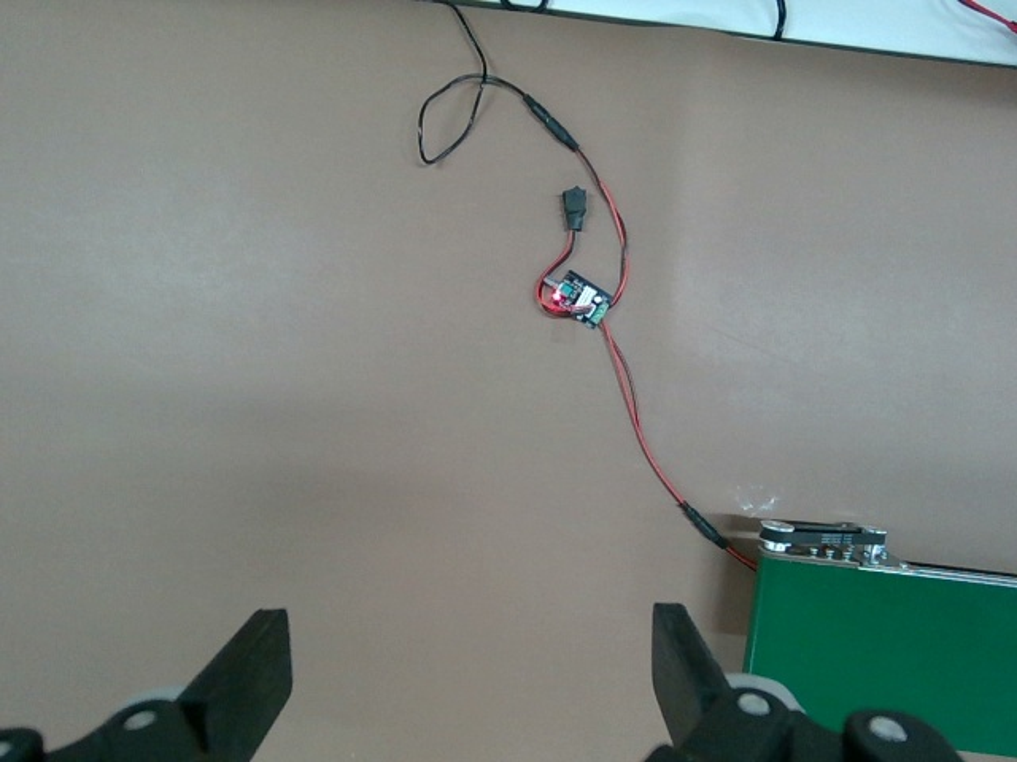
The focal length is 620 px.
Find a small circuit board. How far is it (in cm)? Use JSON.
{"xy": [577, 294], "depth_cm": 56.6}
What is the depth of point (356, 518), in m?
0.594
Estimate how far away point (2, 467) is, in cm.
59.2
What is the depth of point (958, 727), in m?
0.523
